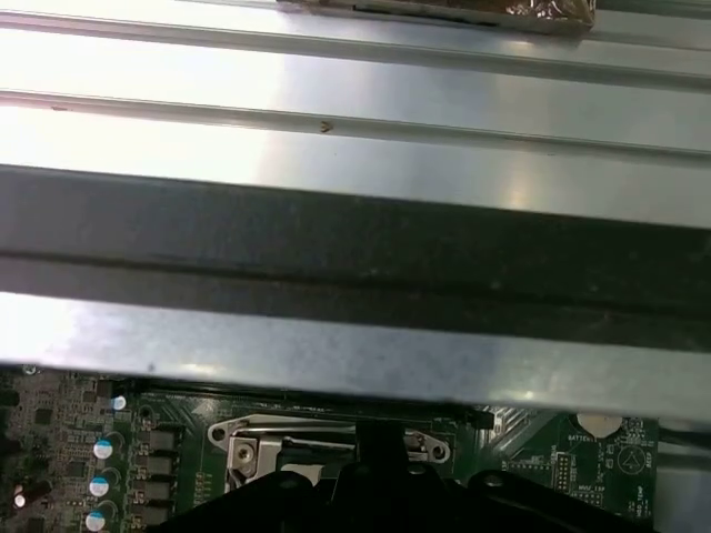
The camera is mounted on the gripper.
**Question:** Q: distance between the surface at (32, 103) and the surface at (243, 60) (centimeters)? Just the number.
**Answer:** 10.4

**Question:** Along the viewing direction, how far away is the surface at (573, 56) (centimeters)? Just the number.
**Answer:** 22.0

**Question:** I want to know how far the surface at (672, 38) is from the surface at (559, 128). Give it in centimeters. Just the number.
**Answer:** 7.2

**Question:** The surface at (280, 73) is how far from the surface at (99, 52) (centimeters)? Just the number.
**Answer:** 9.0

**Question:** Estimate depth: the surface at (243, 60). Give it in centimeters. Just the number.
**Answer:** 21.9

**Question:** Let me know the depth of the surface at (99, 52). Give it in centimeters. Just the number.
**Answer:** 21.5

**Question:** How far is the surface at (672, 38) from me, looking through this camera (centimeters)? Just the number.
**Answer:** 22.0

